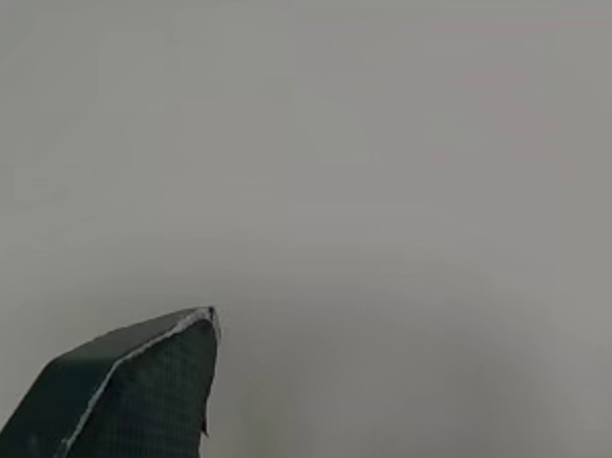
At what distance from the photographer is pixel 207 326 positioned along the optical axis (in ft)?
0.332

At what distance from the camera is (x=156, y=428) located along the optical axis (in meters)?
0.084

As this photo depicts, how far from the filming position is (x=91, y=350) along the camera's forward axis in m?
0.084

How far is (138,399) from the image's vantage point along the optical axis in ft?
0.261
